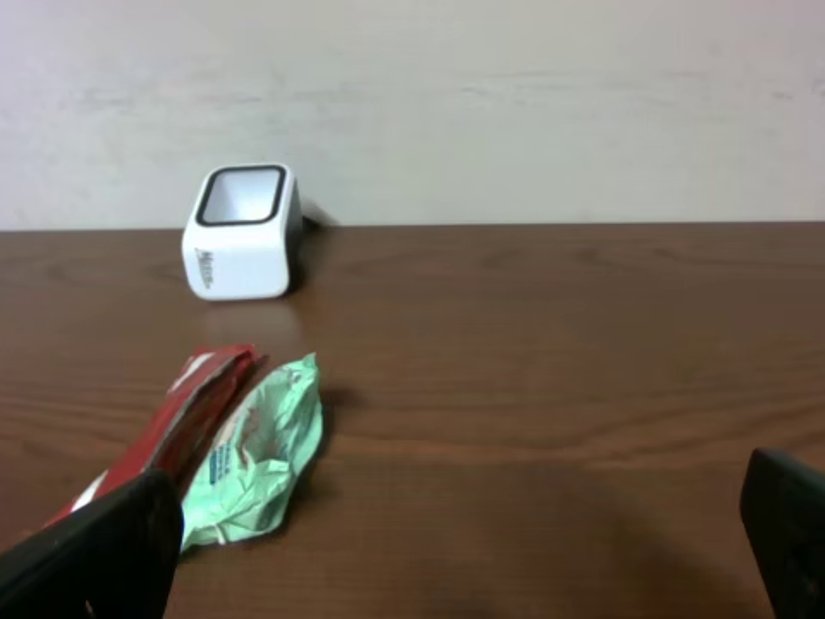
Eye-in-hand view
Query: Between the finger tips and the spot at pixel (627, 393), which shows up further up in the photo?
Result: The spot at pixel (627, 393) is further up in the photo.
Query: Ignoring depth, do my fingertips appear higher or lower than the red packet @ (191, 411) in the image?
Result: The fingertips are lower in the image.
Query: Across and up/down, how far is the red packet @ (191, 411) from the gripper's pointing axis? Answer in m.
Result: The gripper should go 0.151 m to the left and 0.118 m down.
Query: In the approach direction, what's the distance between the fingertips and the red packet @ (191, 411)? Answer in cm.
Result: It's 19.5 cm.
